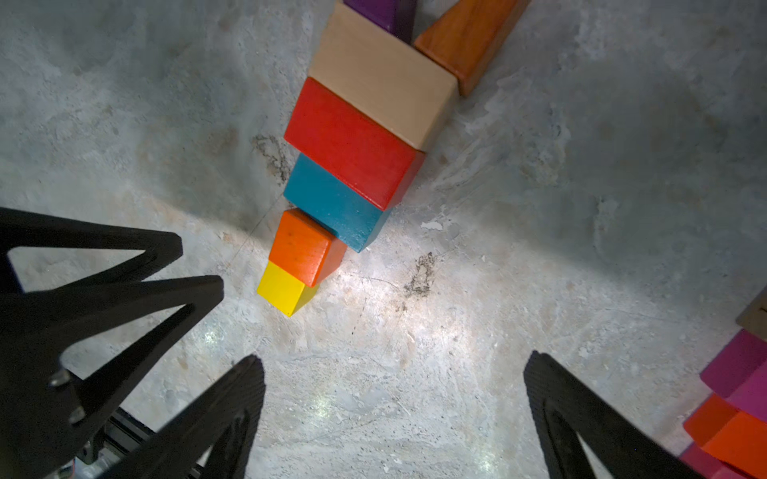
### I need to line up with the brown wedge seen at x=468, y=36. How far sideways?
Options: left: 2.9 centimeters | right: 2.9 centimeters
right: 2.9 centimeters

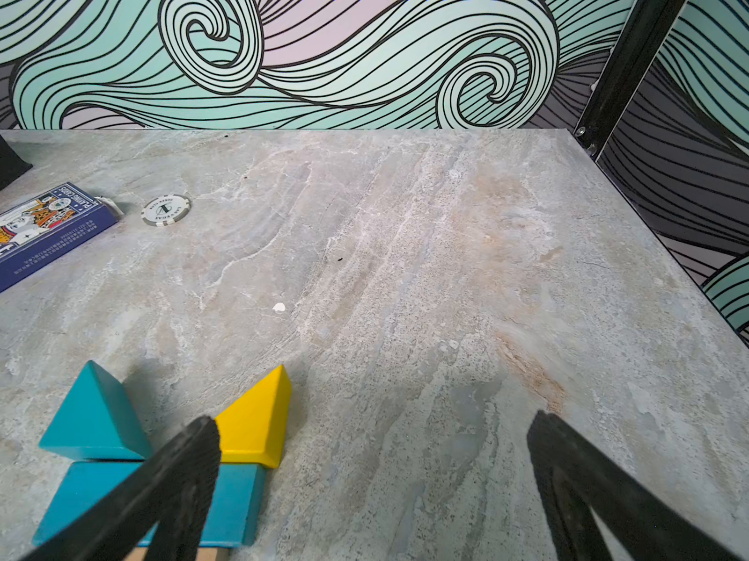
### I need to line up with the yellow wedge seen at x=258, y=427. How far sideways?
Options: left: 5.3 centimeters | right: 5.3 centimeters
left: 5.3 centimeters

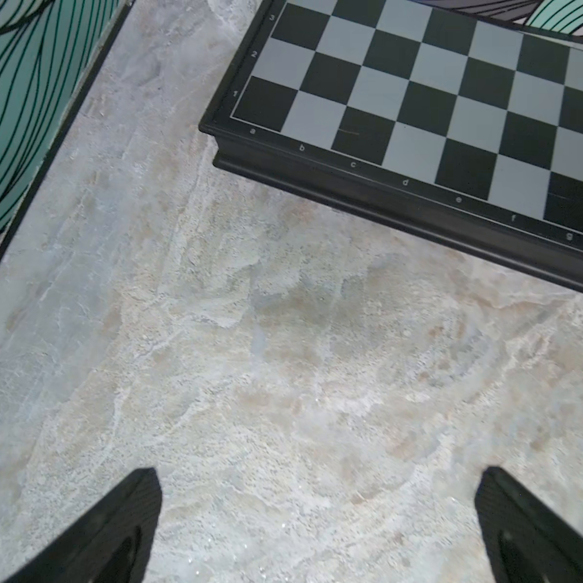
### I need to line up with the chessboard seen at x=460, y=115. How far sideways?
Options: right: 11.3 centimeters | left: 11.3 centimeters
right: 11.3 centimeters

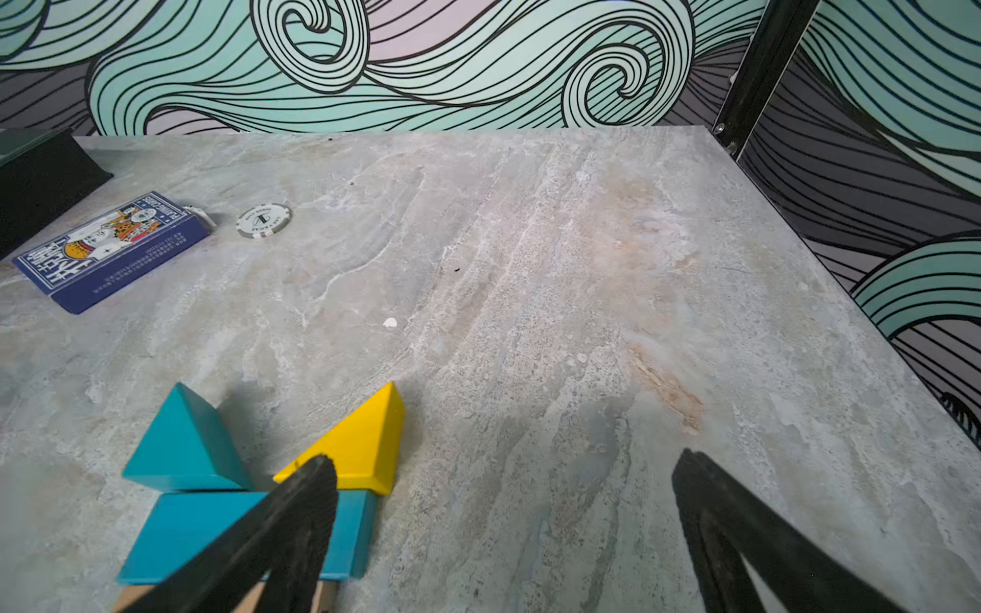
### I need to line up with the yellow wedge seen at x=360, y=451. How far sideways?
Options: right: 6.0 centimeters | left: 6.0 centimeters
left: 6.0 centimeters

